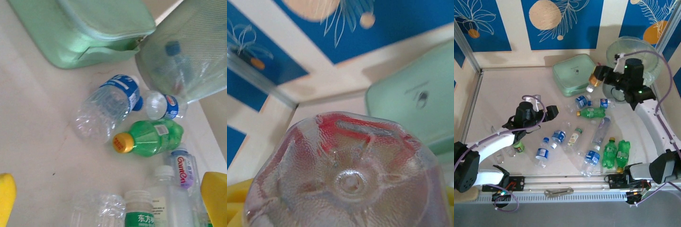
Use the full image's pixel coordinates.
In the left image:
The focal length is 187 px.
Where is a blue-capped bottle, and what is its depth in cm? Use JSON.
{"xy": [172, 48], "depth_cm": 39.2}
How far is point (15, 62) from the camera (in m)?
0.253
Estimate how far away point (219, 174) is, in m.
0.085
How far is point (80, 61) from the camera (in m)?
0.300
